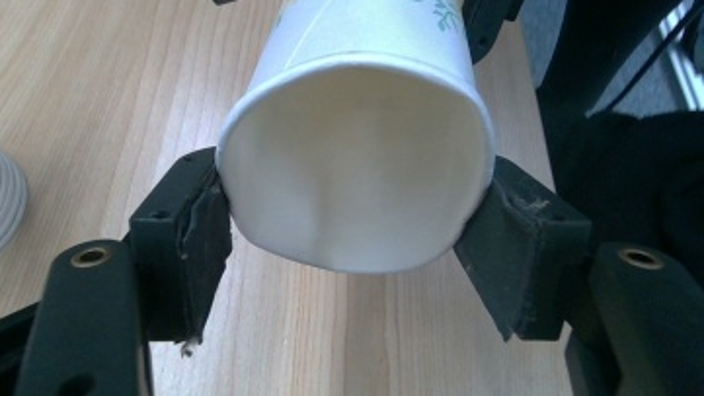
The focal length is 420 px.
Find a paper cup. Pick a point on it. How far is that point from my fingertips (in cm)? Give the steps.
Where the fingertips would meet: pixel (351, 192), depth ~ 11.2 cm
Paper cup: pixel (355, 153), depth ~ 8.6 cm
Forward = object depth - fingertip depth = 8.6 - 11.2 = -2.6 cm
Right of the fingertips ~ -0.1 cm
Down from the fingertips ~ -0.8 cm
Straight-line distance = sqrt(forward**2 + right**2 + down**2) = sqrt((-2.6)**2 + (-0.1)**2 + (-0.8)**2) = 2.7 cm
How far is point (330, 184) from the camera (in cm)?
9.0
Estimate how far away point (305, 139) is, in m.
0.085
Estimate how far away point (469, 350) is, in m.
0.186
